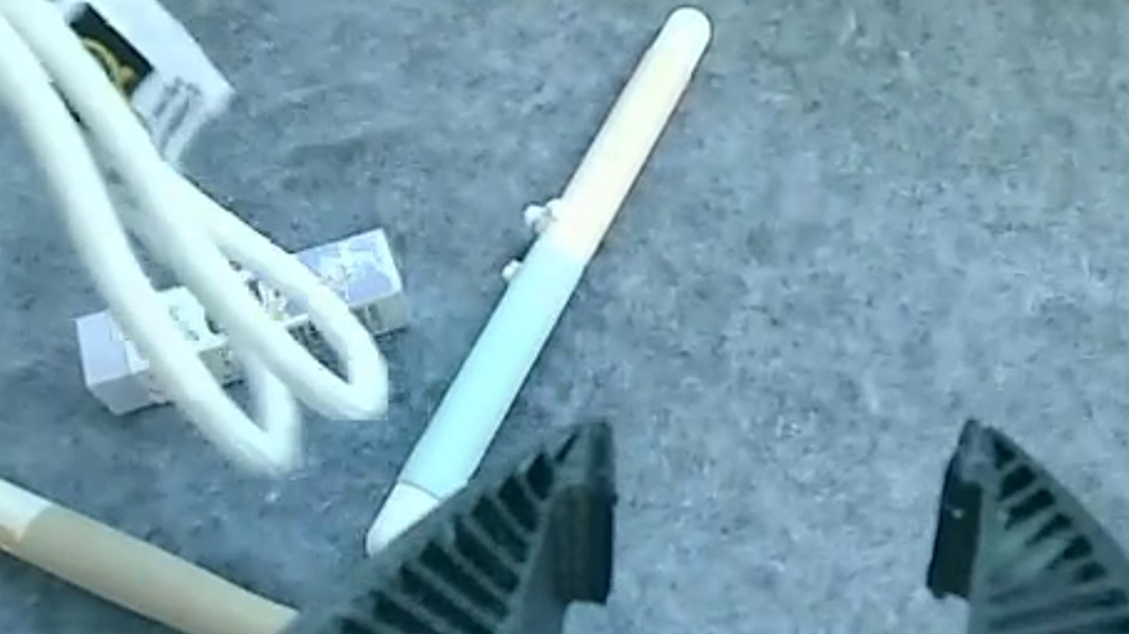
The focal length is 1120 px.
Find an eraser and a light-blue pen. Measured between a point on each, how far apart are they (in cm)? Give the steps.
Eraser: pixel (354, 267), depth ≈ 22.4 cm
Light-blue pen: pixel (545, 277), depth ≈ 23.2 cm
Difference in the image plane ≈ 3.7 cm
Depth difference = 23.2 - 22.4 = 0.8 cm
Straight-line distance = sqrt(difference in the image plane^2 + depth difference^2) = sqrt(3.7^2 + 0.8^2) = 3.8 cm
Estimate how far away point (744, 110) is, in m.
0.265
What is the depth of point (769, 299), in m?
0.241
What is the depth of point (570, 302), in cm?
23.7
